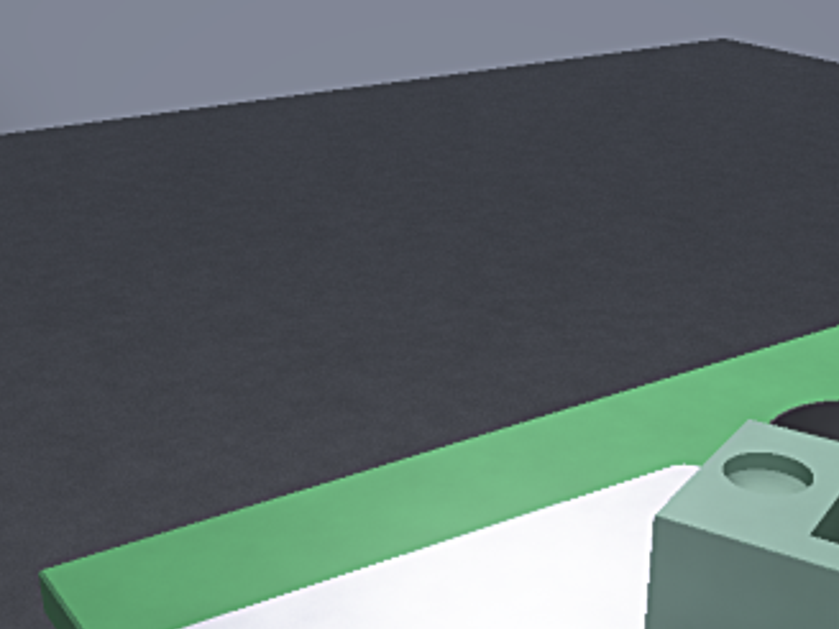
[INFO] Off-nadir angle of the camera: 68°
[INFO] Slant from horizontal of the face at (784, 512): 0°
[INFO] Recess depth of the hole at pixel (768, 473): 1.0 cm
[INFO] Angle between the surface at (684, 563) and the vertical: 0°
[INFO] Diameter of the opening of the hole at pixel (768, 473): 4.4 cm
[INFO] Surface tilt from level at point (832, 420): 58°
